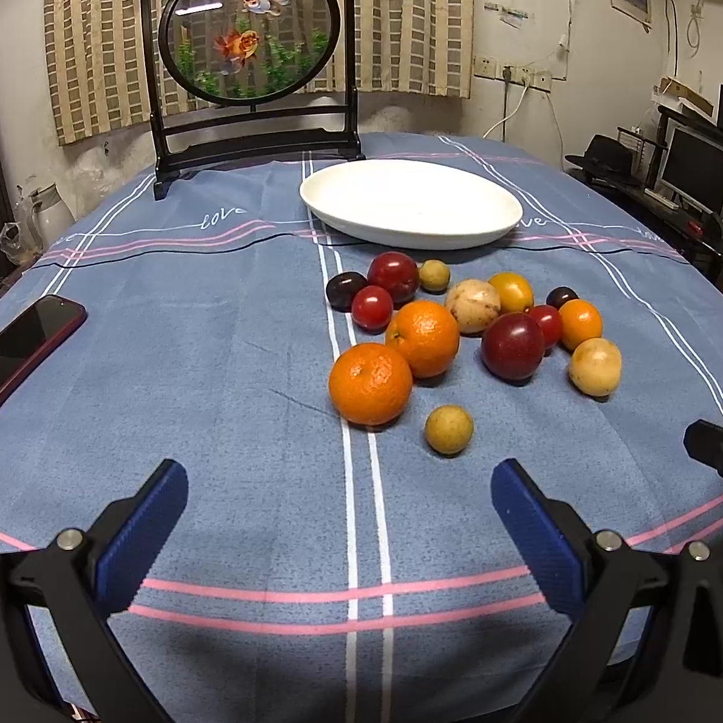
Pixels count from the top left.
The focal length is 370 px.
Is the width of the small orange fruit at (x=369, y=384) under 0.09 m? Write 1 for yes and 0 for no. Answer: 1
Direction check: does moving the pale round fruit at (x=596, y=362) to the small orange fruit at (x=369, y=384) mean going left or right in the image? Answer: left
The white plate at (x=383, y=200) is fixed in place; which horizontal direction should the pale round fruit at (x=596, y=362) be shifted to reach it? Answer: left
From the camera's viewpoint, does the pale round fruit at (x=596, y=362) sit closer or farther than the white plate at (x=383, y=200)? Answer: closer
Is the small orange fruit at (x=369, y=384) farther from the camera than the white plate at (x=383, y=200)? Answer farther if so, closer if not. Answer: closer
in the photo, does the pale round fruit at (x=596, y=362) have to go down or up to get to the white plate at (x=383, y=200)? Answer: up
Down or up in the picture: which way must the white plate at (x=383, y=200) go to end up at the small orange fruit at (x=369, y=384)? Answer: down
